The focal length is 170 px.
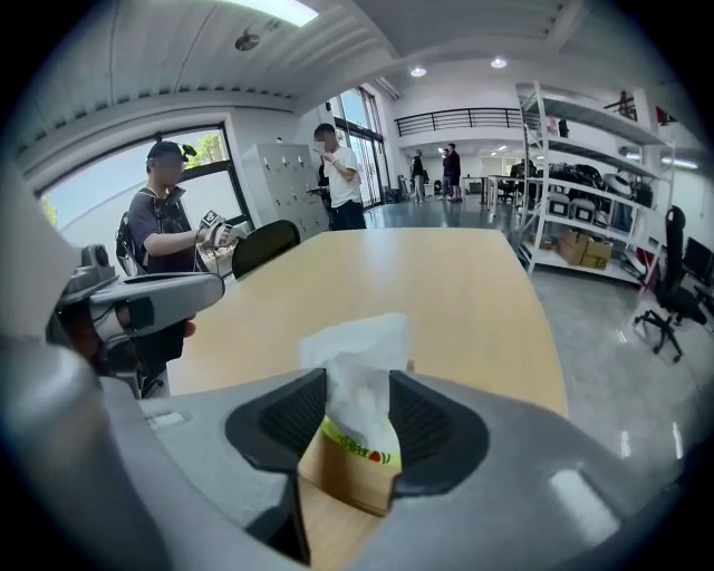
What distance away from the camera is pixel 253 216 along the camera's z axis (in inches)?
80.82

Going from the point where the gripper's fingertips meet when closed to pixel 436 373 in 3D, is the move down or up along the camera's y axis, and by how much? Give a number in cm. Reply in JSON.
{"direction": "down", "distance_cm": 5.9}

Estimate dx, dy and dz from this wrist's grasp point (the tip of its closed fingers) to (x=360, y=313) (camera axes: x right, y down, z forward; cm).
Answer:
(0.9, 0.0, 22.2)

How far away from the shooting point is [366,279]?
438 millimetres

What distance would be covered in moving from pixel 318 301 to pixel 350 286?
9.1cm

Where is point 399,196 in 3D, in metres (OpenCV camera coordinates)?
(1.260, -2.859, 4.860)

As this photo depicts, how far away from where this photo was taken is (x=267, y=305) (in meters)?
0.422

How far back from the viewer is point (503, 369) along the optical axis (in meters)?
0.165

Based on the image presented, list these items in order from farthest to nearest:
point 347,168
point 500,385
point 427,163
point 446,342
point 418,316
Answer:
point 427,163 → point 347,168 → point 418,316 → point 446,342 → point 500,385

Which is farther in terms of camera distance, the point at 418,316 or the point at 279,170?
the point at 279,170

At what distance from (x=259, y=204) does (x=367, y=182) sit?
3.603 meters

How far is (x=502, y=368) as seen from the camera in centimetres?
16.7

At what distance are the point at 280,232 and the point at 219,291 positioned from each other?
2.614ft

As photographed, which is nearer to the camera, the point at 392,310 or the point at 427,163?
the point at 392,310

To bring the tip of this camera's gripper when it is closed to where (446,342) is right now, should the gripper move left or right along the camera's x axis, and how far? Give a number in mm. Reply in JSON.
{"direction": "right", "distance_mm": 137}

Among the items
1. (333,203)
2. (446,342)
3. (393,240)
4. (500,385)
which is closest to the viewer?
(500,385)

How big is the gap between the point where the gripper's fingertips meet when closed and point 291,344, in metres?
0.225

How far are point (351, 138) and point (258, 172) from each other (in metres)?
3.482

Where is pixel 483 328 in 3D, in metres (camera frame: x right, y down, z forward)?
(0.197, 0.066, 0.229)

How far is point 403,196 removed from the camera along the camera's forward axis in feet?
15.836

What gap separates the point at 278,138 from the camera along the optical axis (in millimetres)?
1608

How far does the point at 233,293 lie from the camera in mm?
529

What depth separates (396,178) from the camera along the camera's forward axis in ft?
15.385

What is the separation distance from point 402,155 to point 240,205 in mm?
5180

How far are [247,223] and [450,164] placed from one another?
5.059m

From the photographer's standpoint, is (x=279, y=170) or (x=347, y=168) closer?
(x=347, y=168)

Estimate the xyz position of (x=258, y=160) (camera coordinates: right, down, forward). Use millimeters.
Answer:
(-1152, -1442, 1459)
